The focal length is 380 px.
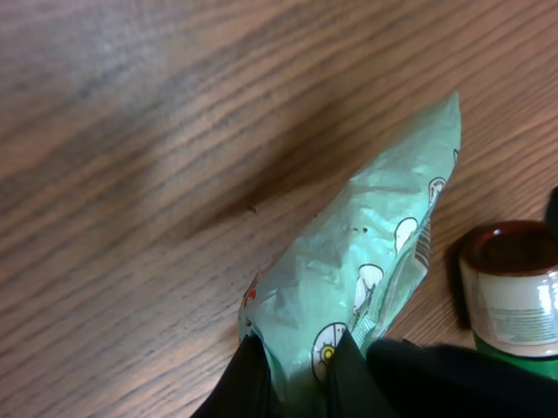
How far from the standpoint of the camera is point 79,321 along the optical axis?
0.160 m

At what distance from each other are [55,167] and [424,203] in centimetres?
13.3

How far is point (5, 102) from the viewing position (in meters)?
0.136

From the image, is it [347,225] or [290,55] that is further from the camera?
[290,55]

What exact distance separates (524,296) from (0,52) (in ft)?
0.865

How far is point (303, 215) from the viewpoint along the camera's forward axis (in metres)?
0.196

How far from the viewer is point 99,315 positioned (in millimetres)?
163

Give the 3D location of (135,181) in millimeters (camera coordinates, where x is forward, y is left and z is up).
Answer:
(159, 59, 11)

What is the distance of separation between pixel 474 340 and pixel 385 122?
16.8 centimetres

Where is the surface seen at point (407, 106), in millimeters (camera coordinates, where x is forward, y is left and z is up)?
(211, -73, 58)

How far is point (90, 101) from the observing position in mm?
147

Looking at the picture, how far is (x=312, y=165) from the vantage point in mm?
192

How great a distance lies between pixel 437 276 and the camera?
24.9 centimetres

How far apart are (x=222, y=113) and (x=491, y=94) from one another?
0.179m

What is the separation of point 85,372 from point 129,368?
1.8 centimetres

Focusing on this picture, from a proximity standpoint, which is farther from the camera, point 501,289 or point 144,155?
point 501,289

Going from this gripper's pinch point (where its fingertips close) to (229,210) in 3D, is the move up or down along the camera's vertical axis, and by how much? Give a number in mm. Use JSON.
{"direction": "up", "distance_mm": 33}

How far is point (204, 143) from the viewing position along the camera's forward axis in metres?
0.168

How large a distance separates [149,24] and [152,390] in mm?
162

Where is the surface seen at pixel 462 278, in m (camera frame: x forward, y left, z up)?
(0.242, -0.120, -0.045)

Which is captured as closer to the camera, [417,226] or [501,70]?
[417,226]

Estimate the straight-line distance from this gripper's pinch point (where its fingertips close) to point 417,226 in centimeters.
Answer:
4.5

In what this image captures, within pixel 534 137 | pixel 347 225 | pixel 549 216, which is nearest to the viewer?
pixel 347 225

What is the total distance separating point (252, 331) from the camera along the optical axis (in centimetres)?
8.2

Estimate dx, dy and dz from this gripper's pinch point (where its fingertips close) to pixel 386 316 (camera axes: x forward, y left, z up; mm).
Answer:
(23, -31, 0)

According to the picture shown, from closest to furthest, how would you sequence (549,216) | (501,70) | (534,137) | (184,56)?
(549,216) < (184,56) < (501,70) < (534,137)

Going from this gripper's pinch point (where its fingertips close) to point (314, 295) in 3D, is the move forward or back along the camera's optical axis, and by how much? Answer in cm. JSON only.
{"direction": "back", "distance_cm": 1.7}
